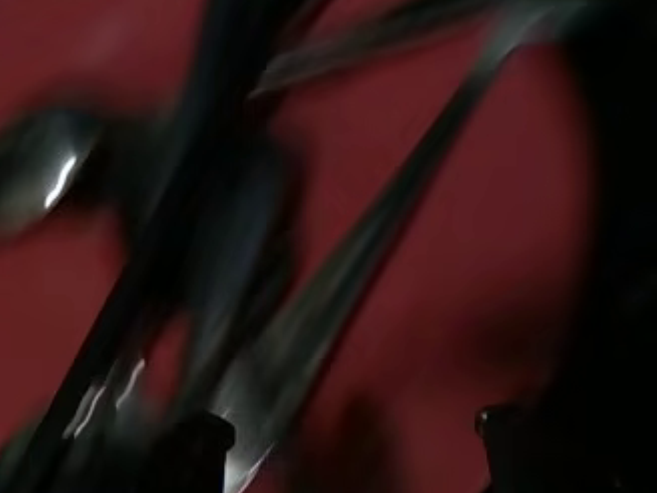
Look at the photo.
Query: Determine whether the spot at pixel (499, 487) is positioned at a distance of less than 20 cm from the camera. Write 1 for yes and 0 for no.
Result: 1
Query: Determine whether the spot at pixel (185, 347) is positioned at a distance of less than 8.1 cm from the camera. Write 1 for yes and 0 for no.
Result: 0
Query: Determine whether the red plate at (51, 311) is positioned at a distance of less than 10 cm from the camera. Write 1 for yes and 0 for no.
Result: 0
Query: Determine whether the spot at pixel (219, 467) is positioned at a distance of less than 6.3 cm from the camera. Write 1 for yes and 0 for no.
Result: 0
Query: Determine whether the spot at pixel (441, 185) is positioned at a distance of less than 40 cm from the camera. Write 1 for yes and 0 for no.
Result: 1
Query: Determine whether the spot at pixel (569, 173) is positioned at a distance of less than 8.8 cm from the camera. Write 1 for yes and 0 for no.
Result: 0
